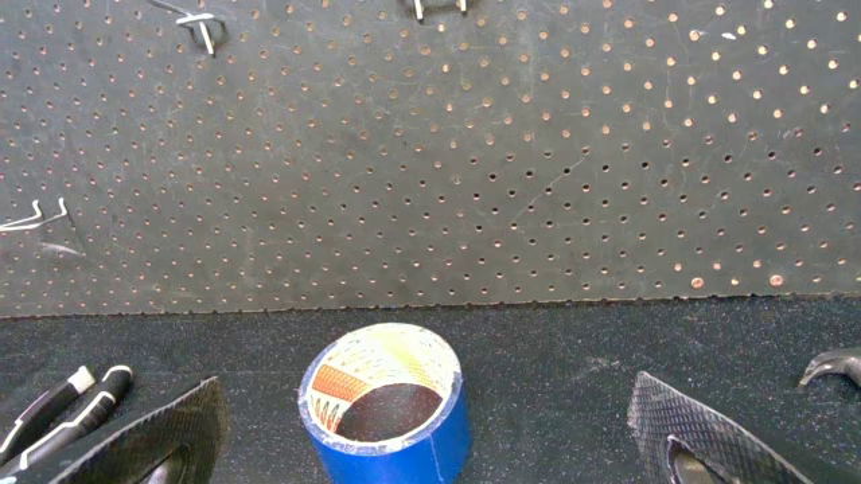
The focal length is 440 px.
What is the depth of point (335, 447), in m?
0.209
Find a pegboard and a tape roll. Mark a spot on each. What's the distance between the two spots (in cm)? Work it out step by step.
Pegboard: at (518, 152), depth ≈ 30.1 cm
Tape roll: at (420, 449), depth ≈ 20.6 cm
Difference across the image ≈ 17.2 cm
Depth difference = 30.1 − 20.6 = 9.5 cm
Straight-line distance = √(difference across the image² + depth difference²) = √(17.2² + 9.5²) = 19.6 cm
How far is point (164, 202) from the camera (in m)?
0.369
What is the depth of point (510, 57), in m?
0.278
